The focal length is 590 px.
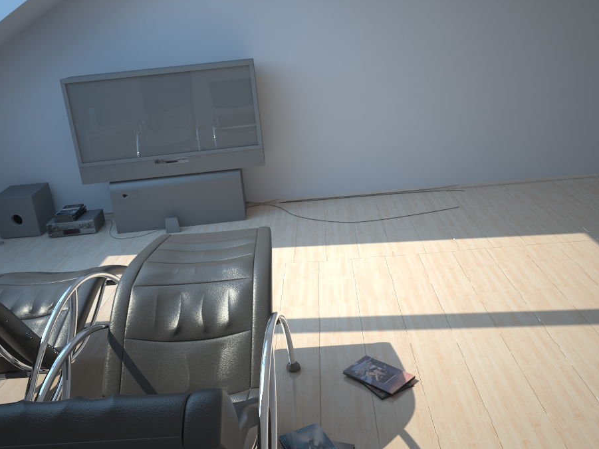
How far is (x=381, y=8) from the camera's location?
5.36 m

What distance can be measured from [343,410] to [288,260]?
1.90m

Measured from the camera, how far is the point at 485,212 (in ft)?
16.9

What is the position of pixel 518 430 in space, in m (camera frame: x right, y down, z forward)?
(0.94, 0.88, 2.53)

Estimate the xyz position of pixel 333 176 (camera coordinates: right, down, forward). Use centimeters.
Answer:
(34, -48, 590)

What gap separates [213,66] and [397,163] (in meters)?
2.02

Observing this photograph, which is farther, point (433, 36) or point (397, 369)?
point (433, 36)

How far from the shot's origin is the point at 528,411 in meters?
2.64

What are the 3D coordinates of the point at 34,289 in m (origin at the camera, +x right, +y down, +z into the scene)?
(-1.42, 0.35, 3.16)

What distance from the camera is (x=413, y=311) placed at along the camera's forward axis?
11.8 ft

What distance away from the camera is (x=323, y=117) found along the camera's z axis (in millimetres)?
5702

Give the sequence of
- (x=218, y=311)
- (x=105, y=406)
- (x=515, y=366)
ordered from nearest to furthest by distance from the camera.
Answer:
1. (x=105, y=406)
2. (x=218, y=311)
3. (x=515, y=366)

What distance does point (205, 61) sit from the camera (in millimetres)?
5553

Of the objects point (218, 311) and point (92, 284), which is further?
point (92, 284)

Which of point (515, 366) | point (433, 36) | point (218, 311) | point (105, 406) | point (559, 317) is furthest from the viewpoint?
point (433, 36)

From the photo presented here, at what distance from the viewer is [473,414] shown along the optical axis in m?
2.65

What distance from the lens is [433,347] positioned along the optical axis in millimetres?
3197

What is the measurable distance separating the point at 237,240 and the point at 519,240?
8.07 ft

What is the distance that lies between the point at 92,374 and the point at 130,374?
3.13ft

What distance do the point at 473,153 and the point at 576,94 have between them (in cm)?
108

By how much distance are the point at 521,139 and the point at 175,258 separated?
13.4 ft

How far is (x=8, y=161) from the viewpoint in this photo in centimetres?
593

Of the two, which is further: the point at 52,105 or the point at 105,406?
the point at 52,105
